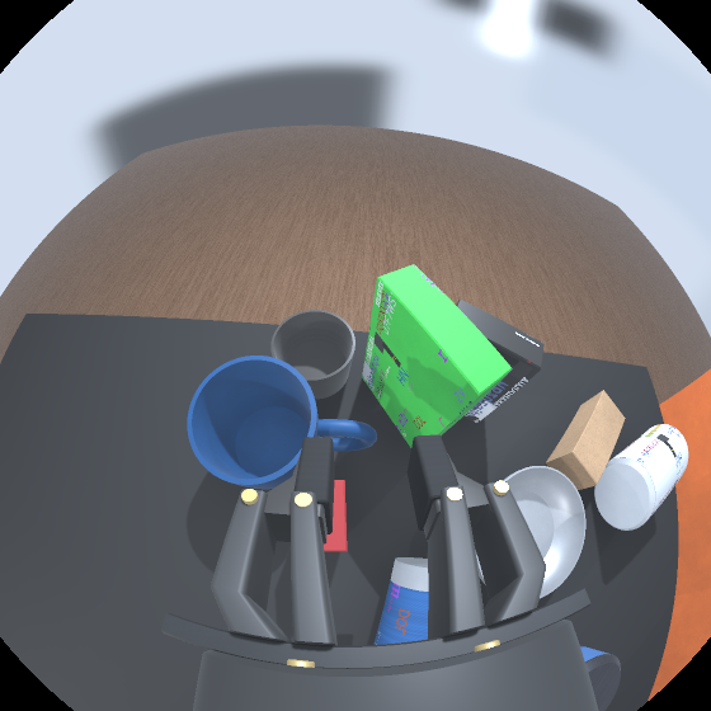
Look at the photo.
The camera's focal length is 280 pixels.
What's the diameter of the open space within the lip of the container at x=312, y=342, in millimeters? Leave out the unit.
60
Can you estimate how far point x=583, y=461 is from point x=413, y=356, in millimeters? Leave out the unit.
177
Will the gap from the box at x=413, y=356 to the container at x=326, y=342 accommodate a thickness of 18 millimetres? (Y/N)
N.
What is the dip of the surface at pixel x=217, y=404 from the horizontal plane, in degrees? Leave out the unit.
88
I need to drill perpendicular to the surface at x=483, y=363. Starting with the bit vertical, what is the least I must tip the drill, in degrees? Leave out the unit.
0
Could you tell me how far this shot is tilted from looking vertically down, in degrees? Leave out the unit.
32
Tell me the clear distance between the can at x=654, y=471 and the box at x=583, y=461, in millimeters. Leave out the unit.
5
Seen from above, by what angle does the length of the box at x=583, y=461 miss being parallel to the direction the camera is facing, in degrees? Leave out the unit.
48
